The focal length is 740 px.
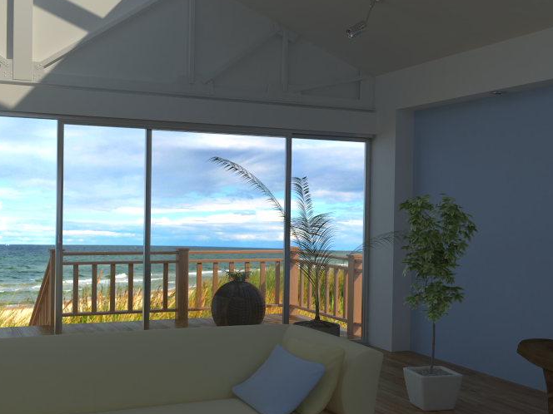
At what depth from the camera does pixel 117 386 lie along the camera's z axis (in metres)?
3.48

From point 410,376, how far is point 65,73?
11.5 ft

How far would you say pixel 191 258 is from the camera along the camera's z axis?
6270 millimetres

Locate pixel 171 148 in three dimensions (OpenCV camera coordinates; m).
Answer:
(-0.88, -0.49, 6.19)

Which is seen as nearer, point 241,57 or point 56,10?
point 56,10

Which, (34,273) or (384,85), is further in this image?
(34,273)

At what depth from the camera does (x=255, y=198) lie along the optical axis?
653 cm

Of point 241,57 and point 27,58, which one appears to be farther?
point 241,57

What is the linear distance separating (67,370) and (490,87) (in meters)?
3.78

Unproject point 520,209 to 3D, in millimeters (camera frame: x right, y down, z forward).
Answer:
(1826, 23, 5597)

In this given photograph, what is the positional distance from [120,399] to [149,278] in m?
2.67

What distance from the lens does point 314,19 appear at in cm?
628

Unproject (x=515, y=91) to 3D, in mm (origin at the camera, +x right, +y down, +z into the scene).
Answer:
(1789, -871, 5610)

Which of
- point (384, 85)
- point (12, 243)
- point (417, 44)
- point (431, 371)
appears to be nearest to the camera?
point (431, 371)

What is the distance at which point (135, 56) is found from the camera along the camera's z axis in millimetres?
6078

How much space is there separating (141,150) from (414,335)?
296 cm

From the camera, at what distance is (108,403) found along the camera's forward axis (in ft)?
11.3

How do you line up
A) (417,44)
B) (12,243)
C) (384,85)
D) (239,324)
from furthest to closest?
(12,243) → (384,85) → (239,324) → (417,44)

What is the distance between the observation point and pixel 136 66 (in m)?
6.08

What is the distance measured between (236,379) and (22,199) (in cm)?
913

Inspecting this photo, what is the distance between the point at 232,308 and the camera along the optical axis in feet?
21.1

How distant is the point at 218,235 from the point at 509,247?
238 cm

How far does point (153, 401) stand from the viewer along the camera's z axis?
3549 mm
